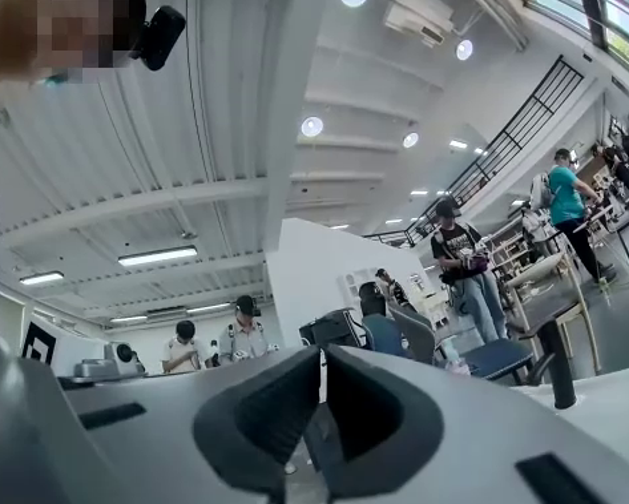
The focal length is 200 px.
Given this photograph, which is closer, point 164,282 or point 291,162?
point 291,162

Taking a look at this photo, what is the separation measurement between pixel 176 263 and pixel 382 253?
4508mm

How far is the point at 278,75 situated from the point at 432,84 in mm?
5961

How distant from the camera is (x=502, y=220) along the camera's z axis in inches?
200.26

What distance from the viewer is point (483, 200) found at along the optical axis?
427.3cm

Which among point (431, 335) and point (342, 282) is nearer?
point (431, 335)

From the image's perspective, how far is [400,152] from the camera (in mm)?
6561

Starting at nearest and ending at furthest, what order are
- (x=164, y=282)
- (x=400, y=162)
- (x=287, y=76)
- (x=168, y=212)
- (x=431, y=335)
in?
(x=431, y=335)
(x=287, y=76)
(x=168, y=212)
(x=164, y=282)
(x=400, y=162)

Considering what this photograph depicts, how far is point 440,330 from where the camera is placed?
375.3 centimetres

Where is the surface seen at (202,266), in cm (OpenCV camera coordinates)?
(-204.8, 27.0, 342.7)

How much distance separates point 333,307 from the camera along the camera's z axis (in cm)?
362.2

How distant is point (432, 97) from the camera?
4.742 m

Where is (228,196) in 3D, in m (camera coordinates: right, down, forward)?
(-0.932, -0.599, 2.032)

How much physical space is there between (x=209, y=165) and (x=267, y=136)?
0.661 m

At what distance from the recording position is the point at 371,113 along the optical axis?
16.596 ft

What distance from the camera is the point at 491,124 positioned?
3.711 m

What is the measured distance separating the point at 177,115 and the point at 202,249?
2.236m
